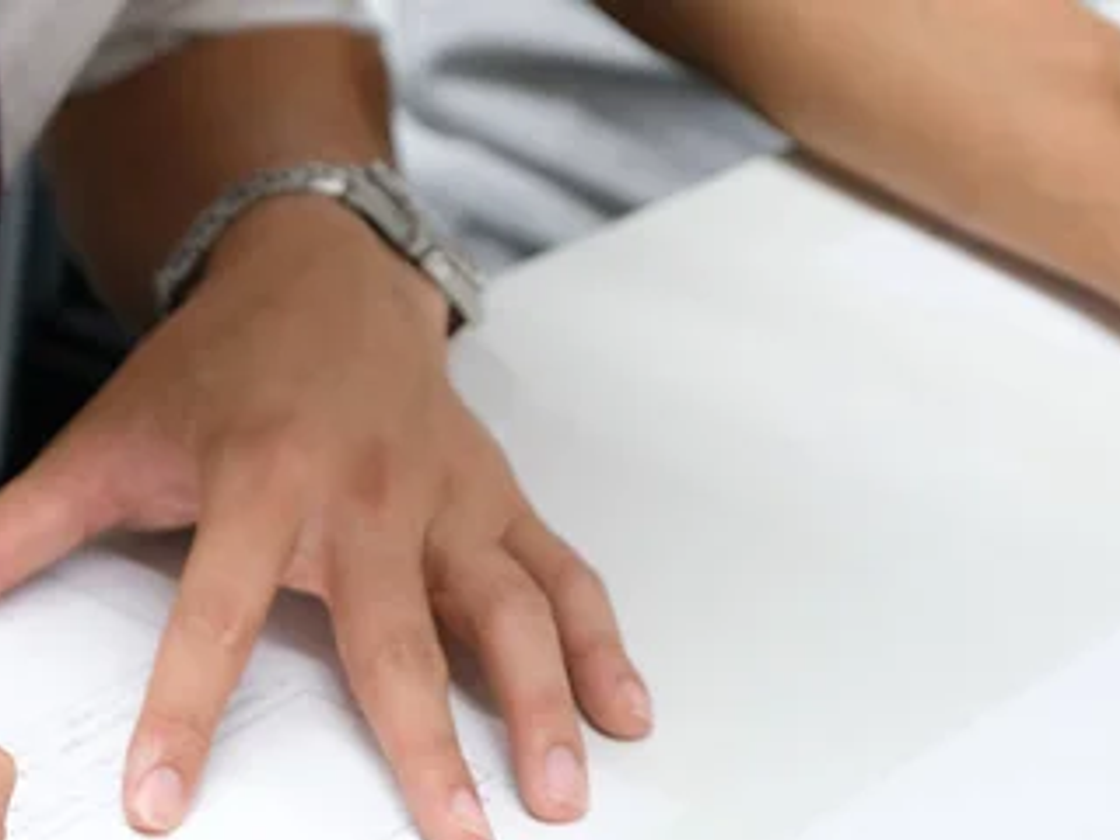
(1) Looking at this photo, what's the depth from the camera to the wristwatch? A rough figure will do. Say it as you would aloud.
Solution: Ninety-two centimetres
